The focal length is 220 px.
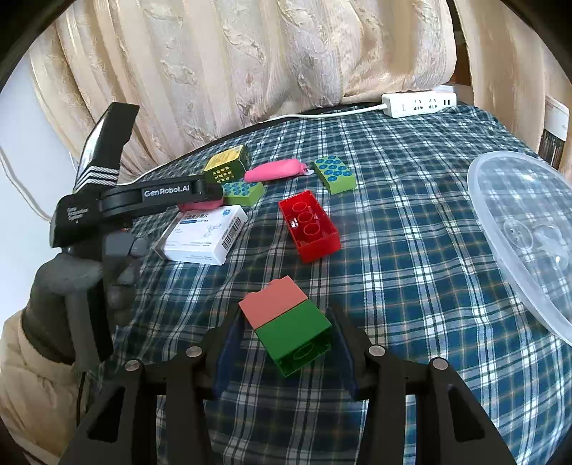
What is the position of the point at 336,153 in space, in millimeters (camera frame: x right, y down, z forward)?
(67, -133, 273)

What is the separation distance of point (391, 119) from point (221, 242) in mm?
360

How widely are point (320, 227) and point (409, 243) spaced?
7.2 centimetres

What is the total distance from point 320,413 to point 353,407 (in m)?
0.02

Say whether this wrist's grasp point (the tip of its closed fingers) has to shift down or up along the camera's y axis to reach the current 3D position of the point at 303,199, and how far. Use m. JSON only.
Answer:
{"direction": "up", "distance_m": 0.084}

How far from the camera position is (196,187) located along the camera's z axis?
6.11 inches

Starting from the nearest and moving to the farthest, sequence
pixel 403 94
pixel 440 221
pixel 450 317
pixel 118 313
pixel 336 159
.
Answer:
1. pixel 450 317
2. pixel 118 313
3. pixel 440 221
4. pixel 336 159
5. pixel 403 94

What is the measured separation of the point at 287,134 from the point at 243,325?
0.38 metres

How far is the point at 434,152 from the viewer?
0.710ft

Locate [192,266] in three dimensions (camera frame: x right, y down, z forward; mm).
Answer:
(-99, 16, 213)

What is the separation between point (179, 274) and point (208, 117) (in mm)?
453

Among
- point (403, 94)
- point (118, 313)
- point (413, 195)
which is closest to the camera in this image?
point (118, 313)

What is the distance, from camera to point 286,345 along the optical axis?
91mm

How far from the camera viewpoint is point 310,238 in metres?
0.16

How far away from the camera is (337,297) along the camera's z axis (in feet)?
0.48

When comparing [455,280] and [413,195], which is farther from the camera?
[413,195]

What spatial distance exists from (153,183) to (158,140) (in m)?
0.54

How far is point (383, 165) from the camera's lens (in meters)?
0.23

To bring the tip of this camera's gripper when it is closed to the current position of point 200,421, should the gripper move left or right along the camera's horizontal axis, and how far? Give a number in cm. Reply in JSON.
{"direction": "left", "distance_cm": 2.6}

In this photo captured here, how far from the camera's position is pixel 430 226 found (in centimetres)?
15.6

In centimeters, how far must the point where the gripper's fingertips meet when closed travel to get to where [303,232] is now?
6.3

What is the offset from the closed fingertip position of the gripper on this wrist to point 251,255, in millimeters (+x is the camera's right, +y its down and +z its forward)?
(-34, -33, 69)

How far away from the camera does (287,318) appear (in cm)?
10.1

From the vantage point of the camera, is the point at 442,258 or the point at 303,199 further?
the point at 303,199

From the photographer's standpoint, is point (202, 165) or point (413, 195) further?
point (202, 165)

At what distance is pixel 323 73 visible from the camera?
12.35 inches

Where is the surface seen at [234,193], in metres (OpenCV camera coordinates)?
(-0.064, -0.070, 0.254)
